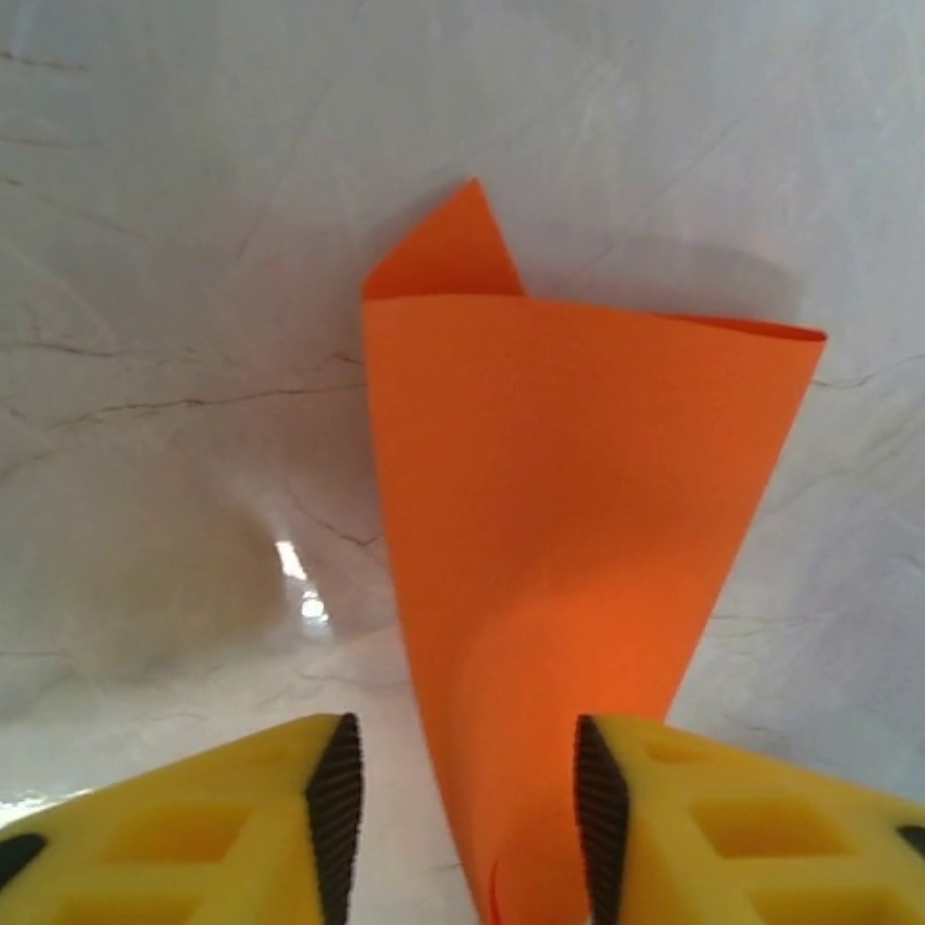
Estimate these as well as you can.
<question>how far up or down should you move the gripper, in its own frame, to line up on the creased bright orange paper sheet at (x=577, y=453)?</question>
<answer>The gripper should go 2.7 centimetres up.</answer>
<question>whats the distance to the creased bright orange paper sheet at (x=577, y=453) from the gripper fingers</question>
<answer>It's 4.3 centimetres.</answer>
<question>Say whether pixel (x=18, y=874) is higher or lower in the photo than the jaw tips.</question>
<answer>In the photo, pixel (x=18, y=874) appears lower than the jaw tips.</answer>
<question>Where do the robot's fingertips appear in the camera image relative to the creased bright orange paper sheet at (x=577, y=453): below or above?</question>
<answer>In the camera image, the robot's fingertips are below the creased bright orange paper sheet at (x=577, y=453).</answer>
